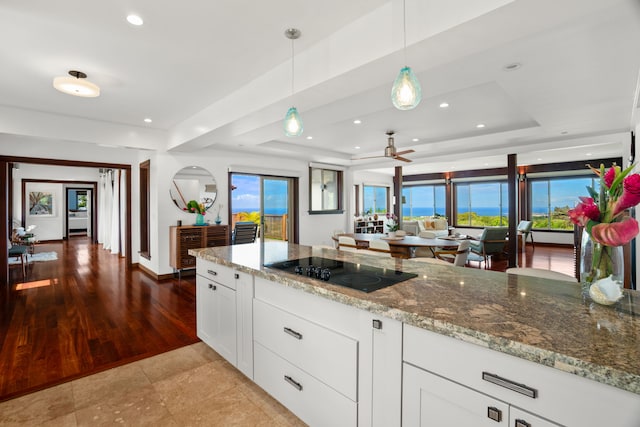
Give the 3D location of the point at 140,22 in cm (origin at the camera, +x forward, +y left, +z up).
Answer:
(222, 128, 136)

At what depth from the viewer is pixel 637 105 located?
326cm

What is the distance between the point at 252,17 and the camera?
2174 mm

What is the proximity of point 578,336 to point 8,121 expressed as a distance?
5817mm

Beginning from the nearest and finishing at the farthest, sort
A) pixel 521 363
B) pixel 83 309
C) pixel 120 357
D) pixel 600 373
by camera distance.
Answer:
pixel 600 373 < pixel 521 363 < pixel 120 357 < pixel 83 309

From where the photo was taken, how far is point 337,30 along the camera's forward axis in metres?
2.29

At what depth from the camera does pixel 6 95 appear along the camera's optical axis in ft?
11.7

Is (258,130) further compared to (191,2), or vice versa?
(258,130)

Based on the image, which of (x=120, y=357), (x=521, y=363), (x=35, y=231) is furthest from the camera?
(x=35, y=231)

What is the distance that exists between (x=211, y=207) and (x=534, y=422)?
230 inches

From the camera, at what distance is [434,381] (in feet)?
3.77

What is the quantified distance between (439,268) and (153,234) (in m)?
5.19

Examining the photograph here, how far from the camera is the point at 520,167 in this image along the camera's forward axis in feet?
30.8

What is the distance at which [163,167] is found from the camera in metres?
5.41

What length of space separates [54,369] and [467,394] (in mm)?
2968

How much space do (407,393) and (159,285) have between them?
4.84m

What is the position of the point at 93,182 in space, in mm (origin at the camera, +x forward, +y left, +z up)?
(10109, 7354, 1006)

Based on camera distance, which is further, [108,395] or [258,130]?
[258,130]

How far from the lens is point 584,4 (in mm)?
1508

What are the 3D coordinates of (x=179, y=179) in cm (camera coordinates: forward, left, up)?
(566, 255, 62)

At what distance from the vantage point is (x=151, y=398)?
208cm

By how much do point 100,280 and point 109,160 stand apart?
2.36 m

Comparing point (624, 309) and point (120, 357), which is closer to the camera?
point (624, 309)
